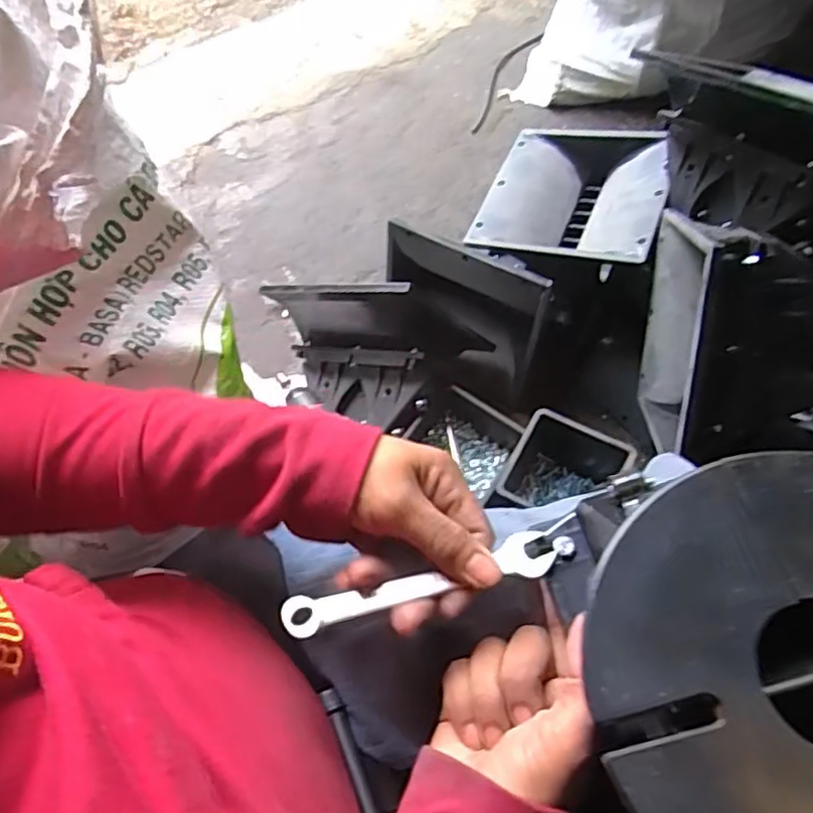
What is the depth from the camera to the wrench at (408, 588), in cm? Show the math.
Edges: (281, 620), (574, 543)
Actual size across the view ≈ 15.1 cm
Size in the image = √((574 − 281)² + (620 − 543)²) = 303 px
Focal length ≈ 650 px
Distance = focal length × actual size ÷ size in the image = 650 × 15.1 ÷ 303 = 32.4 cm
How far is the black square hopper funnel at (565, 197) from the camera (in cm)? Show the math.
Edges: (484, 198), (667, 198)
Actual size across the view ≈ 25.2 cm
Size in the image = 667 − 484 = 183 px
Distance = focal length × actual size ÷ size in the image = 650 × 25.2 ÷ 183 = 89.5 cm
